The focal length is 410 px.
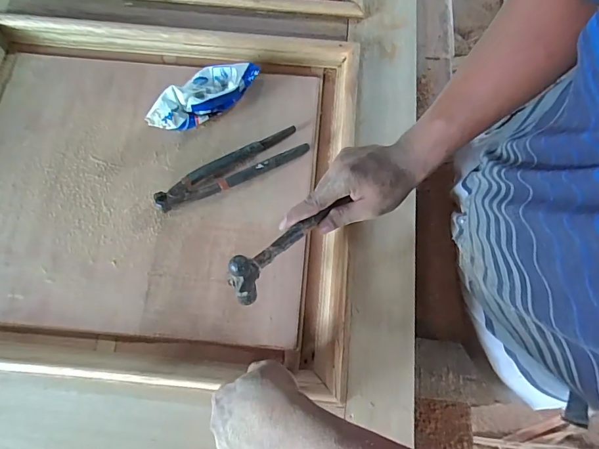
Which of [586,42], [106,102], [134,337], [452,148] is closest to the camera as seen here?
[586,42]

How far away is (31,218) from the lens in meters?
0.557

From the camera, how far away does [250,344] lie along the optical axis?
0.512m

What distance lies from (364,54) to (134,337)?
0.521m

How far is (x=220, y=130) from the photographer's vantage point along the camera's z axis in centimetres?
60.8

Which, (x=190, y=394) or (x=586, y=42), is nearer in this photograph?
(x=586, y=42)

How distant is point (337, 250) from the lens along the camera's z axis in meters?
0.521

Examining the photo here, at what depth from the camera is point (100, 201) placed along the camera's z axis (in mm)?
567

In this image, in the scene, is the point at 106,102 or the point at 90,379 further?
the point at 106,102

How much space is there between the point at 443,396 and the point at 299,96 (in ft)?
1.524

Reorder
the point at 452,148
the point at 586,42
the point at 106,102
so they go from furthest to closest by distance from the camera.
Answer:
the point at 106,102, the point at 452,148, the point at 586,42

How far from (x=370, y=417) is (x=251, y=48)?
547 millimetres

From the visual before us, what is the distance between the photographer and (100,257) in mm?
542

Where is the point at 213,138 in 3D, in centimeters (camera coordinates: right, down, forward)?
(-12.6, -12.5, 60.0)

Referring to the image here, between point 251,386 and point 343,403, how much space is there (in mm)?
142

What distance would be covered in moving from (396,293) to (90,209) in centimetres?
42.7

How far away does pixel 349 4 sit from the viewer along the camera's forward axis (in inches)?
25.61

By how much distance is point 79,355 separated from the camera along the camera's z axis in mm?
497

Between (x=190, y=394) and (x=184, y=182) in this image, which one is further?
(x=184, y=182)

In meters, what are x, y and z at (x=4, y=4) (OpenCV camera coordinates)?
(-0.482, -0.360, 0.672)

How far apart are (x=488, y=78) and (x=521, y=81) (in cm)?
3.2

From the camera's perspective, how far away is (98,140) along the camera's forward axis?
59.3 centimetres

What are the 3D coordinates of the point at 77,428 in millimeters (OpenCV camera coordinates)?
(-251, 232, 467)
